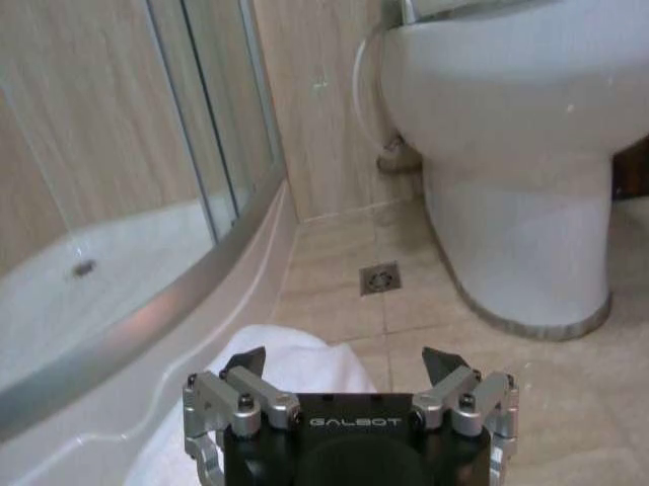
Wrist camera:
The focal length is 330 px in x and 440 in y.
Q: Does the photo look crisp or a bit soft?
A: The photo looks a bit soft, with fine details slightly blurred.
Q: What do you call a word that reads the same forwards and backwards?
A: A word that reads the same in both directions is called a palindrome.
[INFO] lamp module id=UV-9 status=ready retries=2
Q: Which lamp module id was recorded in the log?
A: The recorded lamp module id is UV-9.
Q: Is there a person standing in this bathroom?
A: No, nobody can be seen in the bathroom.
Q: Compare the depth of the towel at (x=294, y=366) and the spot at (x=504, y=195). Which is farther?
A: I'd go with the spot at (x=504, y=195).
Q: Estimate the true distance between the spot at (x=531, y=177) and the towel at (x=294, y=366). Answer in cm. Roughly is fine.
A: Somewhere around 40 centimetres.
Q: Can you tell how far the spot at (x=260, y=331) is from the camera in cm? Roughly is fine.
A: 53 centimetres or so.
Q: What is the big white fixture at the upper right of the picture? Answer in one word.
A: Toilet
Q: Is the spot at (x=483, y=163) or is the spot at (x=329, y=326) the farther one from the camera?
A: The spot at (x=329, y=326) is further away.
